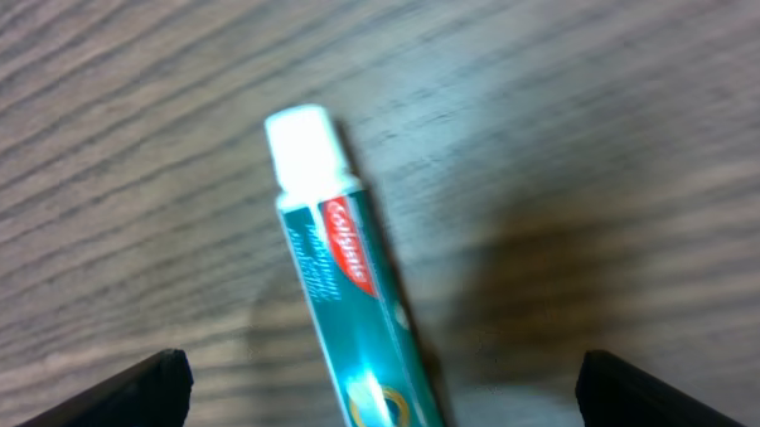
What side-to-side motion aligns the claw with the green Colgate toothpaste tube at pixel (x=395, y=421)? right by 0.4 centimetres
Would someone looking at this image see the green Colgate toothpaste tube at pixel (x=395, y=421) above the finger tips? no
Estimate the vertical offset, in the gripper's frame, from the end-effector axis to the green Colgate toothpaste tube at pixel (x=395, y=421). down by 1.2 centimetres
